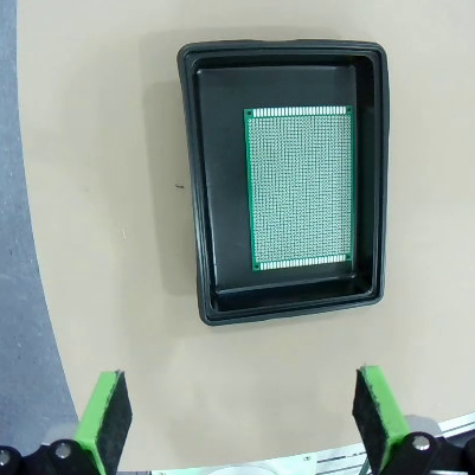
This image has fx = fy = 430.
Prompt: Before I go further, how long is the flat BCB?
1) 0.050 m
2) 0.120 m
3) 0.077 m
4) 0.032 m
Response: 2

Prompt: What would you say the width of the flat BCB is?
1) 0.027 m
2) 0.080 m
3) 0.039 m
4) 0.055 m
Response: 2

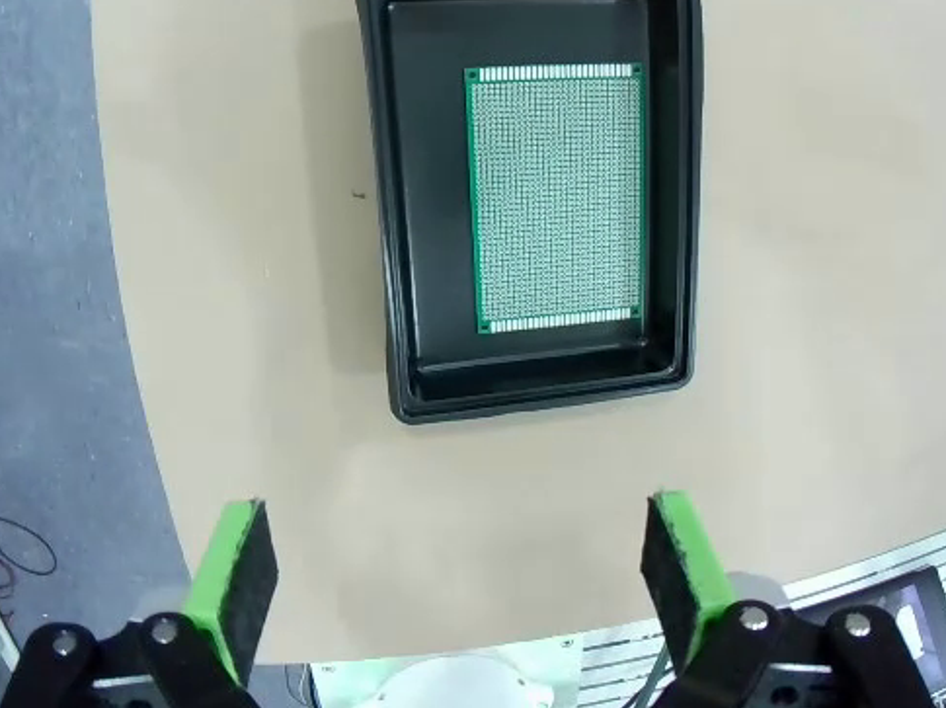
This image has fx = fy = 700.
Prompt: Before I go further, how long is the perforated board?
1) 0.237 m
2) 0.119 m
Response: 2

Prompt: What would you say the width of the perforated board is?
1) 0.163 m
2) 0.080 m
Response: 2

